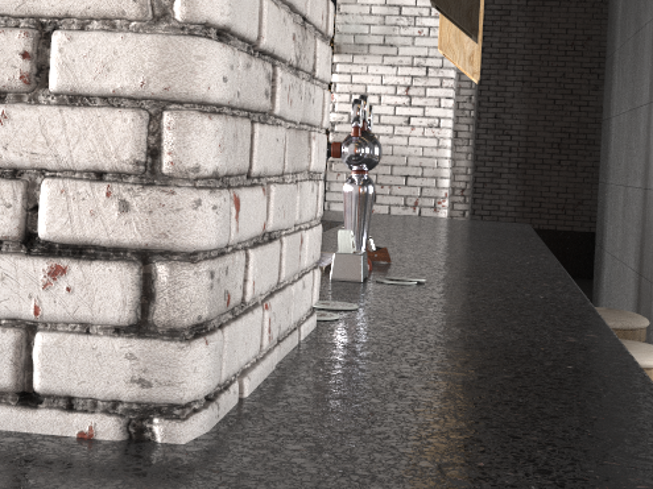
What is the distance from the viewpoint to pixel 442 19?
11.7 feet

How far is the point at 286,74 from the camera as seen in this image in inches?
54.9

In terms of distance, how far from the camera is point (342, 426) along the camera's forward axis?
1166 mm

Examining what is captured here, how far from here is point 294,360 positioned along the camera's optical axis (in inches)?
59.7

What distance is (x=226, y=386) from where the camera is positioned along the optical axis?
1.21 m

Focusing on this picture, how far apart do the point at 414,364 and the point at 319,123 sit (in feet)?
1.33

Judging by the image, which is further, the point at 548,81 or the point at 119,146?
the point at 548,81

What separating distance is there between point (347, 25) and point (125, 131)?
714cm

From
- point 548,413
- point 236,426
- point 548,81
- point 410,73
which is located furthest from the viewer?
point 548,81

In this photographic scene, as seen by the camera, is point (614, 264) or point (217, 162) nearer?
point (217, 162)

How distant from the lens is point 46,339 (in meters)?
1.06

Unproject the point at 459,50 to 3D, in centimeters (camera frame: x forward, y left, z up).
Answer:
(356, -41, 59)

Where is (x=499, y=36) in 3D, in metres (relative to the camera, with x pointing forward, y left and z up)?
(14.71, -2.19, 2.64)

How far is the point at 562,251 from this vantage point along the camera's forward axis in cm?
1475

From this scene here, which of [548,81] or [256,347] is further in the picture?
[548,81]

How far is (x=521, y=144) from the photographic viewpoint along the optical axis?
14773 millimetres

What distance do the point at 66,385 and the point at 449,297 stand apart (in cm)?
136

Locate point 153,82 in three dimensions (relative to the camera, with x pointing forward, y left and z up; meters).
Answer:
(1.03, 0.15, 0.14)

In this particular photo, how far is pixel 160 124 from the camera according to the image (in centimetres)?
105

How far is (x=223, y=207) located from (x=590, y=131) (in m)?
14.0

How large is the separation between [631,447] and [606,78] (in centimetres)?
1097

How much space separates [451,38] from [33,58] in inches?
104

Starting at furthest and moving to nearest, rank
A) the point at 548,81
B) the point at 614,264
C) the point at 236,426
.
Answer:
1. the point at 548,81
2. the point at 614,264
3. the point at 236,426
